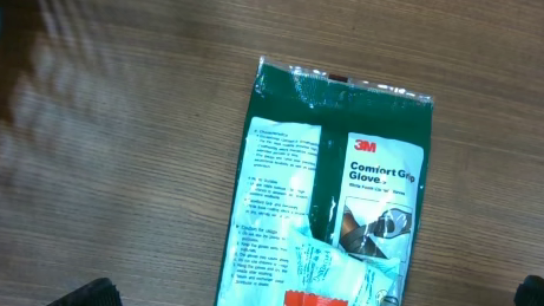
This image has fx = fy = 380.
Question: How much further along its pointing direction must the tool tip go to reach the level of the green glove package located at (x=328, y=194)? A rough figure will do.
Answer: Something like 16 cm.

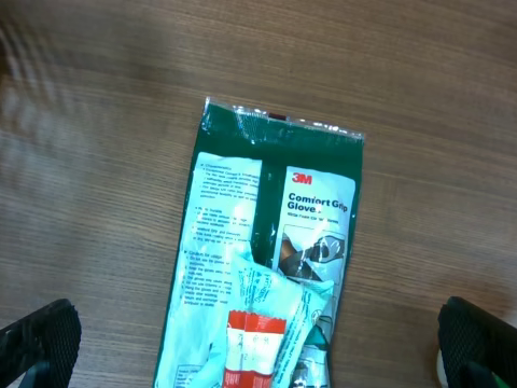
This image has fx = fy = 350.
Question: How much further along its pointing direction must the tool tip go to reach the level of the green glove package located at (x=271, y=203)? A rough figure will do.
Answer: Something like 17 cm.

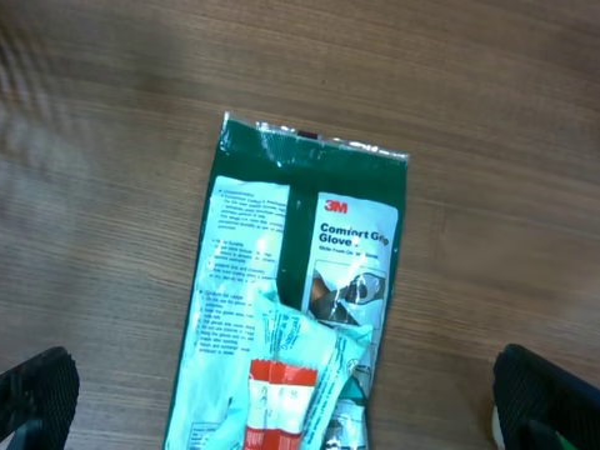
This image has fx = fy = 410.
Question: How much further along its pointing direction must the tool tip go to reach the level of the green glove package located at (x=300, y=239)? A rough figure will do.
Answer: Something like 17 cm.

